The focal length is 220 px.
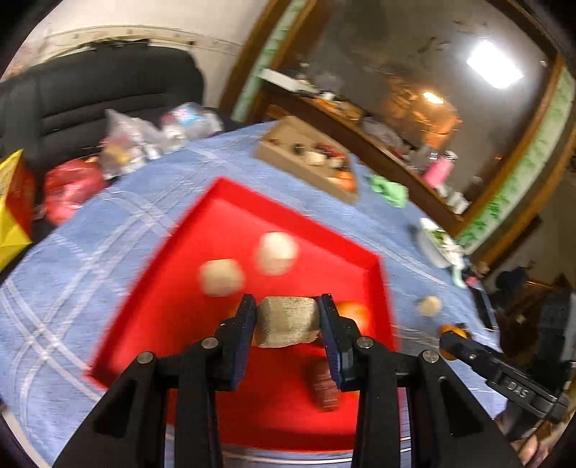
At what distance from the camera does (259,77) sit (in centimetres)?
108.0

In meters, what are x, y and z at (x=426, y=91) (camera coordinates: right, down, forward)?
(0.677, -0.734, 0.723)

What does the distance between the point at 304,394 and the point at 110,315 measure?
16.5cm

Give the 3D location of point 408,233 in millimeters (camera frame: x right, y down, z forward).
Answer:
(307, -22, 501)

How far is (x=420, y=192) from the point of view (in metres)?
0.816

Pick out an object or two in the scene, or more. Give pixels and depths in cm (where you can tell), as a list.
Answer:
- dark red fruit [324,383]: 14.0 cm
- black sofa [101,94]
- red tray [202,310]: 16.4 cm
- beige sponge-like cylinder [286,322]: 10.8 cm

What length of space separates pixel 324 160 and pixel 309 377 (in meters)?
0.495

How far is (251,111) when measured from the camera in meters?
1.094

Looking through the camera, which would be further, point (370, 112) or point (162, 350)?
point (370, 112)

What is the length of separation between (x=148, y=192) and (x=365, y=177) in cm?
59.2

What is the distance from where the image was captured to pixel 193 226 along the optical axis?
0.213 m

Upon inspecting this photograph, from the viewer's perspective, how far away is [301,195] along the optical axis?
0.359 m

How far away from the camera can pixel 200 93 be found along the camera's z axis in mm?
945

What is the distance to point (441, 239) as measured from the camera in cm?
46.1

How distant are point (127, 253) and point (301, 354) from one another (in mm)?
175

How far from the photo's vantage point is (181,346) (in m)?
0.136

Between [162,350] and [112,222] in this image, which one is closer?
[162,350]

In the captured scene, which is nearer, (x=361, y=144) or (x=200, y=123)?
(x=200, y=123)
